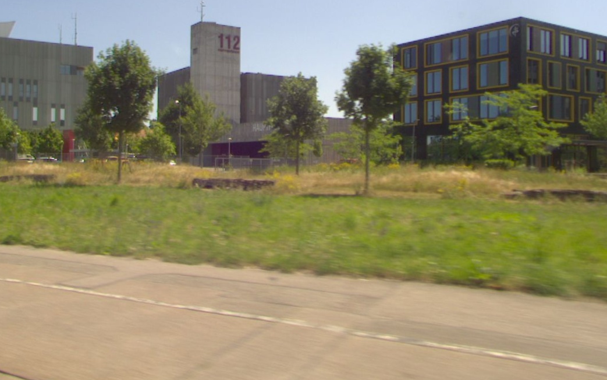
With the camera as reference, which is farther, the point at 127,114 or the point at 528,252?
the point at 127,114

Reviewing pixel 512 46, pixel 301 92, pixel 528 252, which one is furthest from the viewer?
pixel 512 46

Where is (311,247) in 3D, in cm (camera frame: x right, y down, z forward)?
(8, 70, 739)

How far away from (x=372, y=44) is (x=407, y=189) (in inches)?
262

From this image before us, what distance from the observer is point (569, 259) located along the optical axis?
24.7ft

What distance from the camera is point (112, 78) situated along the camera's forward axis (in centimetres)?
2482

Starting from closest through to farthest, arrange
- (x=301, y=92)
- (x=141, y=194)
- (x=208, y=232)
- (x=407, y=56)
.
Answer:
(x=208, y=232)
(x=141, y=194)
(x=301, y=92)
(x=407, y=56)

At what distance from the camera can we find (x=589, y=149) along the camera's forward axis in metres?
70.7

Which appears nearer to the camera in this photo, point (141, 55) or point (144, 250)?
point (144, 250)

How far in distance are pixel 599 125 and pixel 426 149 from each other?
24921 millimetres

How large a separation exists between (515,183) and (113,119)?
58.6 feet

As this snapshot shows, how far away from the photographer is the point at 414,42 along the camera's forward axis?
73.3 meters

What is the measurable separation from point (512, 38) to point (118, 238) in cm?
6172

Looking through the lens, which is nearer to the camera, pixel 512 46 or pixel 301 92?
pixel 301 92

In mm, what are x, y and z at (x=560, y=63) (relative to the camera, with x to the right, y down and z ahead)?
(28427, -13636, 66515)

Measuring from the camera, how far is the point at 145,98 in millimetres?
26180

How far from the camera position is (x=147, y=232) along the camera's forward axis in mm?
9487

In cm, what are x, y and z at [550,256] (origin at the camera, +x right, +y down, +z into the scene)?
(313, 80, 782)

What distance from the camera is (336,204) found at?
57.4 ft

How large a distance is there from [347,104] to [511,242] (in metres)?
13.5

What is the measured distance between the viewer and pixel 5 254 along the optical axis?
25.5 feet

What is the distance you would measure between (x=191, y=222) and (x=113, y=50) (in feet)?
57.9

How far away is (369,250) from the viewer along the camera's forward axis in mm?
8206
